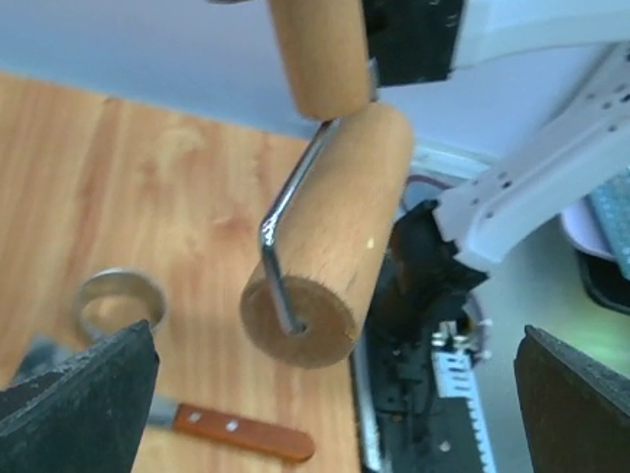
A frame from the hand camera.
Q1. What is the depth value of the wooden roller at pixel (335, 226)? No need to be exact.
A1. Around 15 centimetres.

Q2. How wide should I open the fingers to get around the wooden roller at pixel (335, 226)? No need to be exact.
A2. Around 3 centimetres.

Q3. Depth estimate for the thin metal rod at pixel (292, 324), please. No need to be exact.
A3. Around 14 centimetres.

